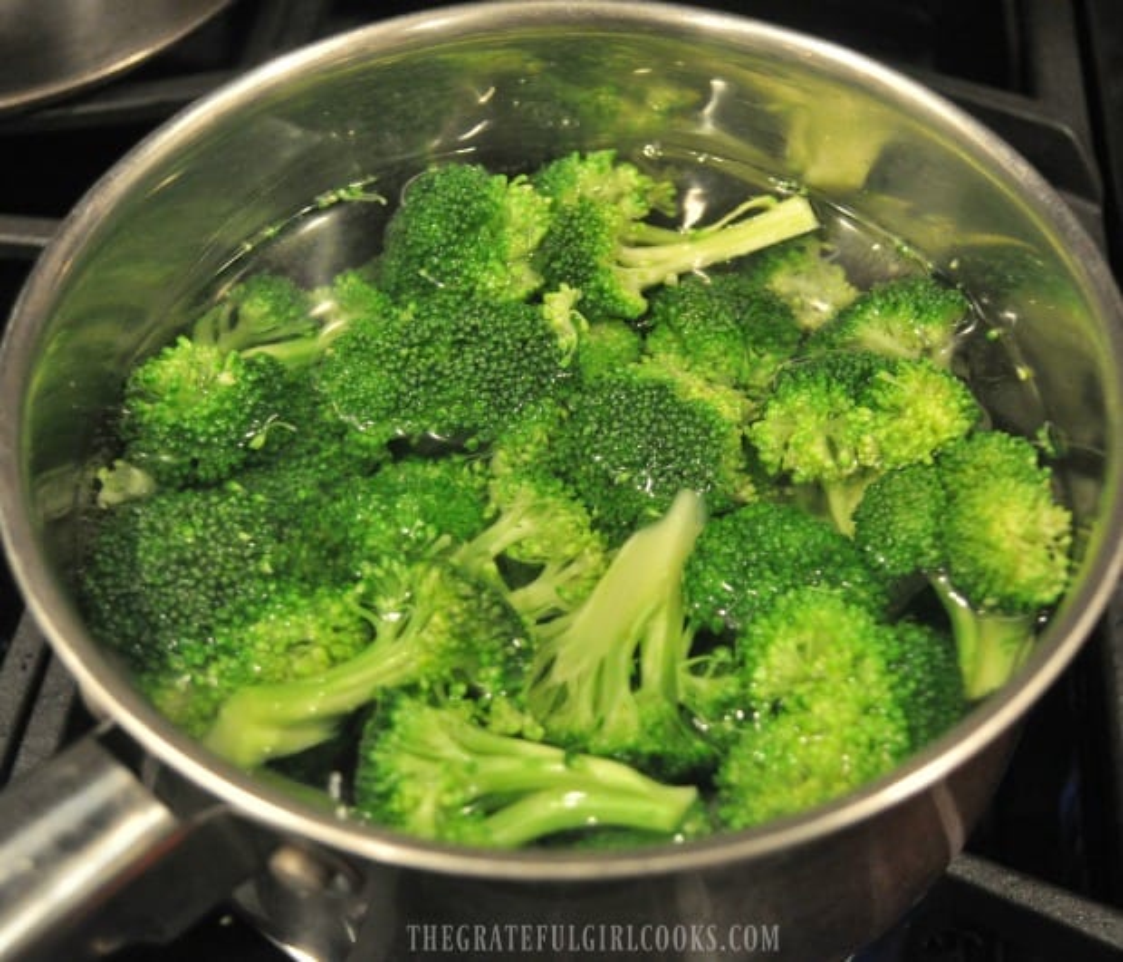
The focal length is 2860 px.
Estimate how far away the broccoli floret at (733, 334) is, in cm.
59.6
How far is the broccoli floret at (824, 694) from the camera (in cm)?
53.3
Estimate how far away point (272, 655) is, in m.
0.545
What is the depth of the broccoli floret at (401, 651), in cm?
54.1
